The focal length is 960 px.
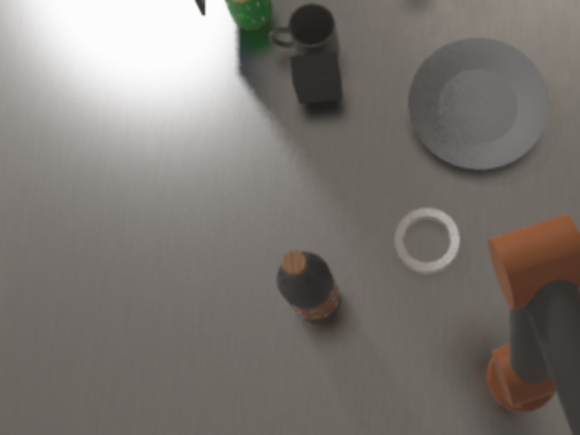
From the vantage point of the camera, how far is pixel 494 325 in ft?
4.855

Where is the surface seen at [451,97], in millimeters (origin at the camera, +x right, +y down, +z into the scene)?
(268, -201, 1576)

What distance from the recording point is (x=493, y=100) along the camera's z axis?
156.6 cm

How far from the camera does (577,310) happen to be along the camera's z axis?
3.220ft

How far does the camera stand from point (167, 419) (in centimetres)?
151.2

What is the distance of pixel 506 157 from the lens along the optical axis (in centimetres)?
152.3

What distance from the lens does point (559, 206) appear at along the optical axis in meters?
1.512

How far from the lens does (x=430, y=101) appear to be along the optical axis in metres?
1.574

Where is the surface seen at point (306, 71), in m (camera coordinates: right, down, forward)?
(0.027, -0.231, 1.522)

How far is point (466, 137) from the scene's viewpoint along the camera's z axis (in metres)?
1.556

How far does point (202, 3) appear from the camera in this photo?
1549mm
